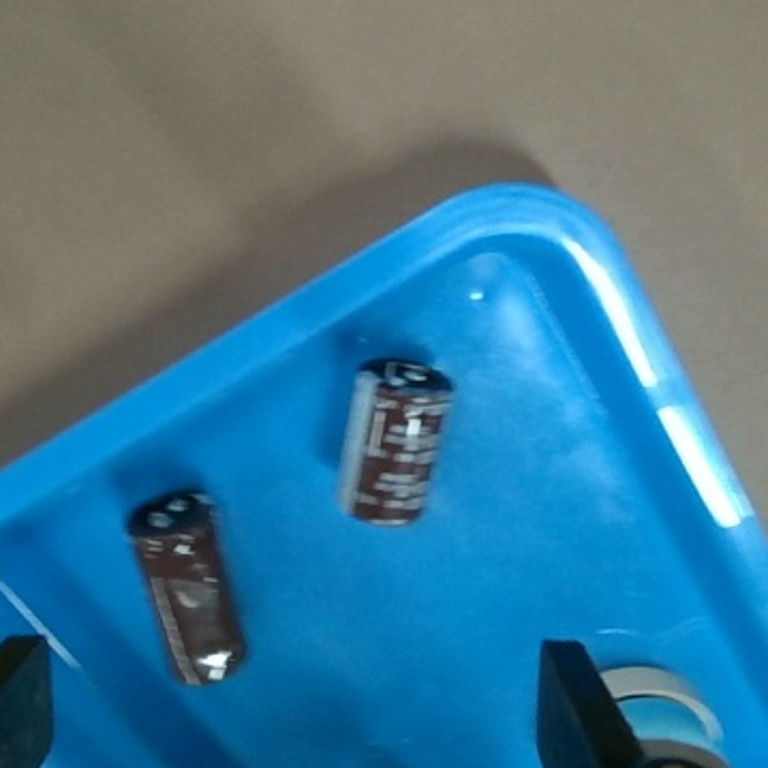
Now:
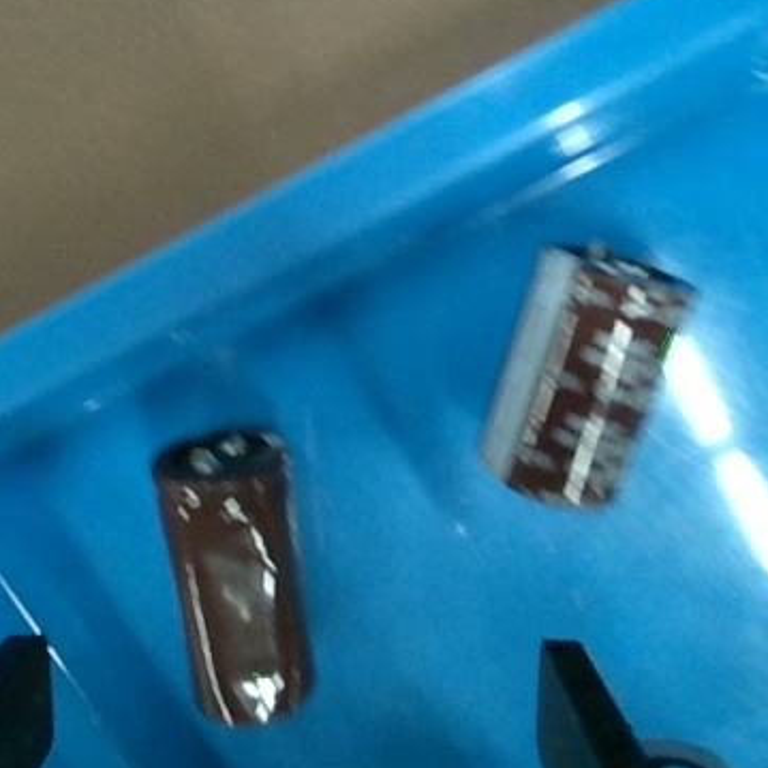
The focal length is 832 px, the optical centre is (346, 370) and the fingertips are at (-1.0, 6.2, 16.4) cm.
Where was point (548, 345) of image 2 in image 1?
[366, 433]
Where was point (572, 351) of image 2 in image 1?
[382, 436]
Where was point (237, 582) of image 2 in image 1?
[190, 594]
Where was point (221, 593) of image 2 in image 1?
[180, 603]
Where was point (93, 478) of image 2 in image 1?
[81, 534]
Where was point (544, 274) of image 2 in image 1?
[359, 387]
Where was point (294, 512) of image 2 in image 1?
[222, 543]
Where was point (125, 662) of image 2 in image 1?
[118, 654]
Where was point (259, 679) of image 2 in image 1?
[213, 653]
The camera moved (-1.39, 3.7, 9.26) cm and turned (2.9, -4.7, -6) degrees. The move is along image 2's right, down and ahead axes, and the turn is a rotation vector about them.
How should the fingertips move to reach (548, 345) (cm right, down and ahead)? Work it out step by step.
Same point in image 1: (366, 433)
Lens distortion: small
Without the rotation = (366, 433) rotated by (-2.9, 4.7, 6) degrees = (426, 481)
Disparity in y = 481 - 345 = 136 px
Pixels from centre = 481 - 370 = 111 px
Depth = (focal length · move down - pixels from centre · move ahead) / disparity = (832 · 3.7 - 111 · 9.26) / 136 = (3078.4 - 1027.86) / 136 = 2050.54 / 136 = 15.1 cm
Right of the camera = (x - centre x) · depth / focal length = (548 - 346) · 15.1 / 832 = 3.7 cm
Down from the camera = (y - centre y) · depth / focal length = (345 - 370) · 15.1 / 832 = -0.5 cm
Offset = (right, down, depth) - fingertips = (3.7, -0.5, 15.1) - (-1.0, 6.2, 16.4) = (4.7, -6.7, -1.3) cm
Between the fingers? no
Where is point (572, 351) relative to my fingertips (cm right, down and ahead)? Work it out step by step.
Same point in image 1: (382, 436)
Lens distortion: small
Without the rotation = (382, 436) rotated by (-2.9, 4.7, 6) degrees = (442, 486)
Disparity in y = 486 - 351 = 135 px
Pixels from centre = 486 - 370 = 116 px
Depth = (focal length · move down - pixels from centre · move ahead) / disparity = (832 · 3.7 - 116 · 9.26) / 135 = (3078.4 - 1074.16) / 135 = 2004.24 / 135 = 14.8 cm
Right of the camera = (x - centre x) · depth / focal length = (572 - 346) · 14.8 / 832 = 4.0 cm
Down from the camera = (y - centre y) · depth / focal length = (351 - 370) · 14.8 / 832 = -0.3 cm
Offset = (right, down, depth) - fingertips = (4.0, -0.3, 14.8) - (-1.0, 6.2, 16.4) = (5.0, -6.5, -1.6) cm
Between the fingers? no
